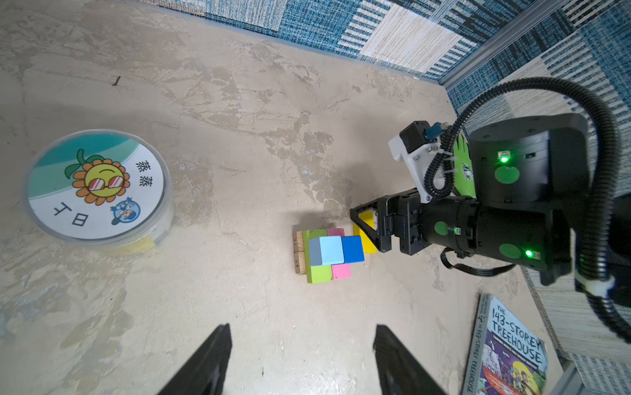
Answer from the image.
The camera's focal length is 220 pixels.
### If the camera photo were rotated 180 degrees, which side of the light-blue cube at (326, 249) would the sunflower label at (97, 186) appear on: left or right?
Right.

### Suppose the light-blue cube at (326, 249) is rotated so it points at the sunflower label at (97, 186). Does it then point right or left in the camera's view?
Left.

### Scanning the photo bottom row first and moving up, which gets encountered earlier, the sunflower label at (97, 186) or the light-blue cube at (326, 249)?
The light-blue cube.

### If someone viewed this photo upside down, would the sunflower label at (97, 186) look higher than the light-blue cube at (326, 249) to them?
No.

